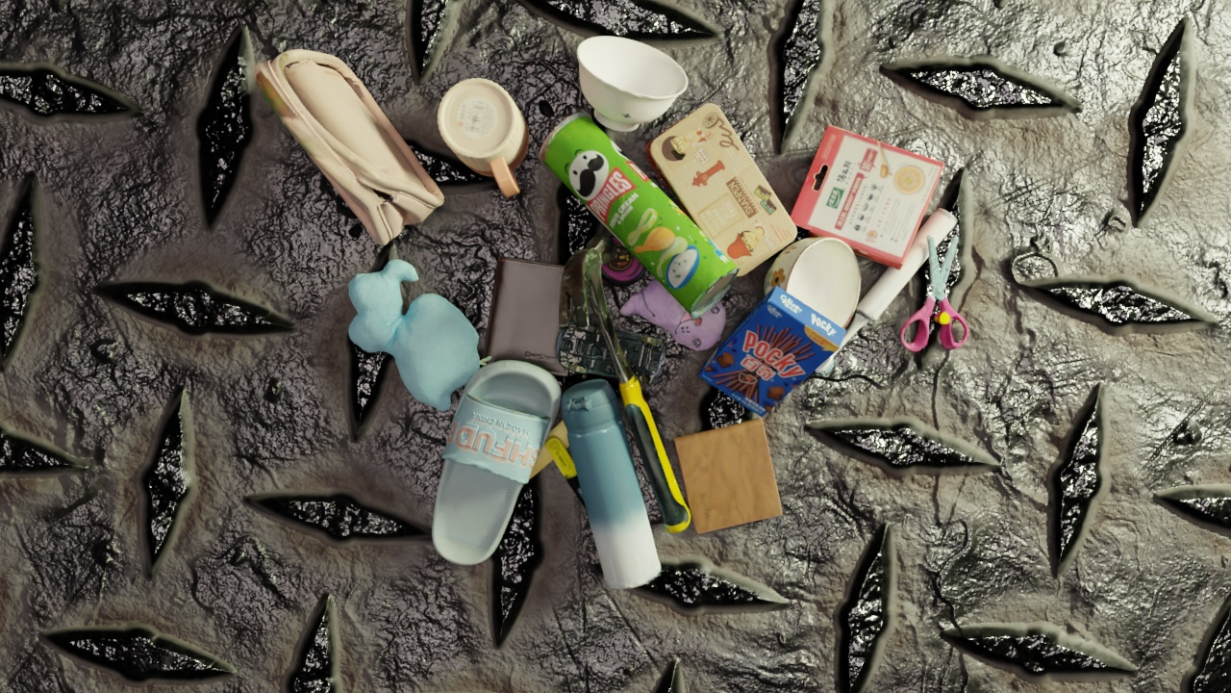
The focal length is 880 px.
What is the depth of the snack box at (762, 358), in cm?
90.9
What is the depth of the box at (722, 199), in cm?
93.4
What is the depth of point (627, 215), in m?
0.87
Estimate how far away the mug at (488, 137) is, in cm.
91.1
